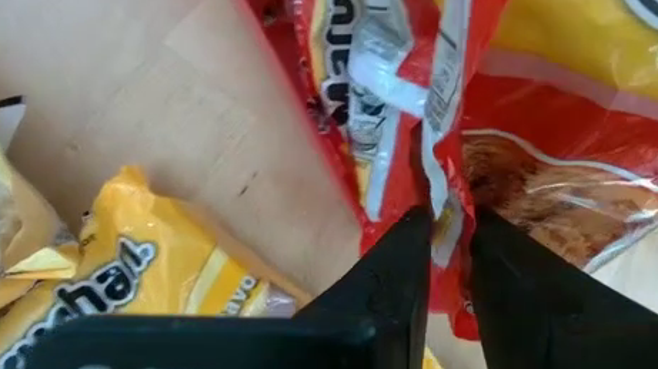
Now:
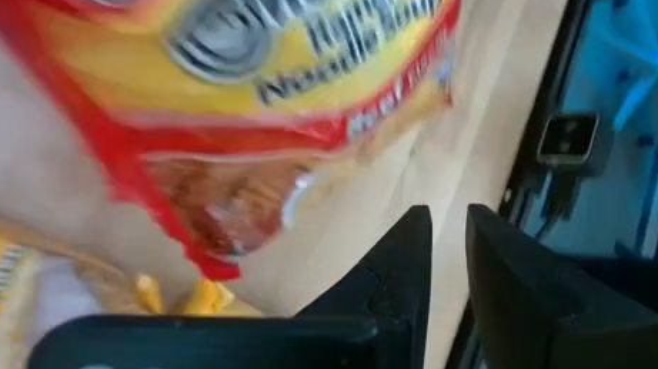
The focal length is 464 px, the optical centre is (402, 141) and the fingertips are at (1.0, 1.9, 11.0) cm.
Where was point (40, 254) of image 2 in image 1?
[267, 285]
